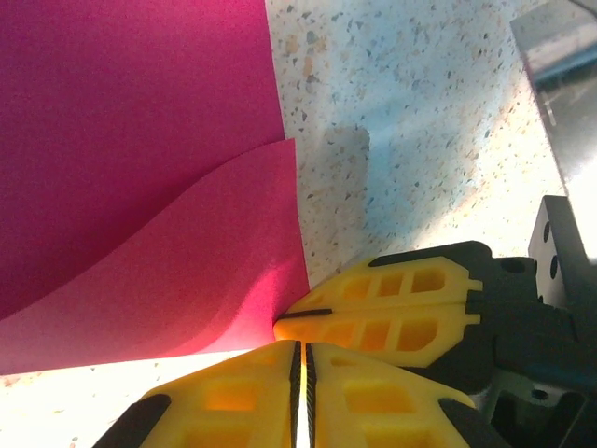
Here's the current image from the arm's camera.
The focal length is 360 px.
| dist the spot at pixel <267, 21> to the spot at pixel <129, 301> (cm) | 7.0 |
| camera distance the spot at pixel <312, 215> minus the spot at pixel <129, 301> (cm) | 3.0 |
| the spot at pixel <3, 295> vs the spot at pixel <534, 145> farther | spot at pixel <534, 145> |
